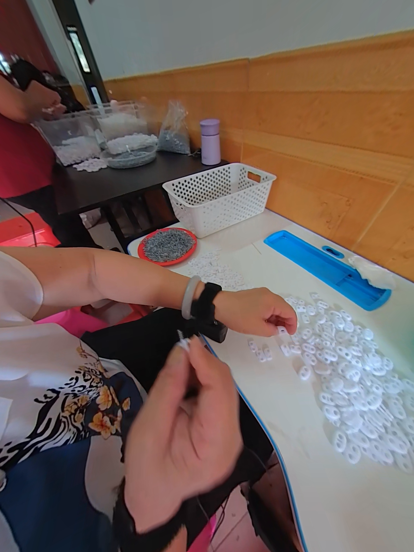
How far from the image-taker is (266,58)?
41.4 centimetres

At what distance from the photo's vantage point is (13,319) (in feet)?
0.58

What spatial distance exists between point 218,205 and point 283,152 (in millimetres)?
234

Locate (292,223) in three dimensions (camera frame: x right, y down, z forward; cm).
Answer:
(26.7, -16.3, 55.4)

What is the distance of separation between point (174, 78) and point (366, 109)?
80.0 centimetres

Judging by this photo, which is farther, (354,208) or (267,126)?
(267,126)

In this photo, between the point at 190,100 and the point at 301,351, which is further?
the point at 190,100

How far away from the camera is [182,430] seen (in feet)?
0.37

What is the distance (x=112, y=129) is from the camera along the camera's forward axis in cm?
102.9

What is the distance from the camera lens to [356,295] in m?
0.38

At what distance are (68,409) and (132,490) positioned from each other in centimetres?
13.7

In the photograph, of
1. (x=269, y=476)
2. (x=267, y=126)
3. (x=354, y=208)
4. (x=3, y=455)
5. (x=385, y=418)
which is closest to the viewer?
(x=3, y=455)

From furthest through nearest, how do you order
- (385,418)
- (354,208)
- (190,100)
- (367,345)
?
(190,100) > (354,208) > (367,345) > (385,418)

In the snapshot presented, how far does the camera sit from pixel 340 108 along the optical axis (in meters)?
0.36

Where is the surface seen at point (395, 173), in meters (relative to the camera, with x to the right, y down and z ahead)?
(0.352, -0.192, 0.331)

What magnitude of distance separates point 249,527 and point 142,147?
1584 mm

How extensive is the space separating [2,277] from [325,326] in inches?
17.87

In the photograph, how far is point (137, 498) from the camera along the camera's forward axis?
0.12 m

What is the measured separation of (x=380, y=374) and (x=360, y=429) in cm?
9.1

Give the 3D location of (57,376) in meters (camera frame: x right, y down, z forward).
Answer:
(-0.161, 0.108, 0.190)

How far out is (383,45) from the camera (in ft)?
0.89

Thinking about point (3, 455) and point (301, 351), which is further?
point (301, 351)

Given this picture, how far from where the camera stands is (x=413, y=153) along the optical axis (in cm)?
30.3
